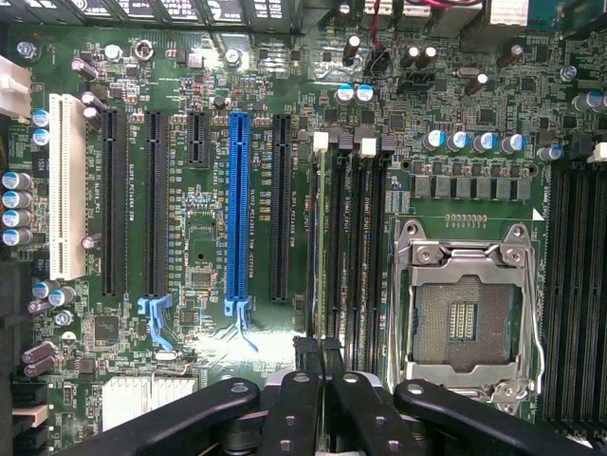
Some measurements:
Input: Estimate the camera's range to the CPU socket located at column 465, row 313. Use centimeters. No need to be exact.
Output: 19
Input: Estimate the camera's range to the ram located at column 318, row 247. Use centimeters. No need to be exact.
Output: 19
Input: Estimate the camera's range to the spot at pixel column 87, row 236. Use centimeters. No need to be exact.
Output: 18
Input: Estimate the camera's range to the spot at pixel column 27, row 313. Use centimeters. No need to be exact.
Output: 18
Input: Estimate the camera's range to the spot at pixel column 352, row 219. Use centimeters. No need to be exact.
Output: 19
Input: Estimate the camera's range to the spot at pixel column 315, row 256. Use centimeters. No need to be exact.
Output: 19
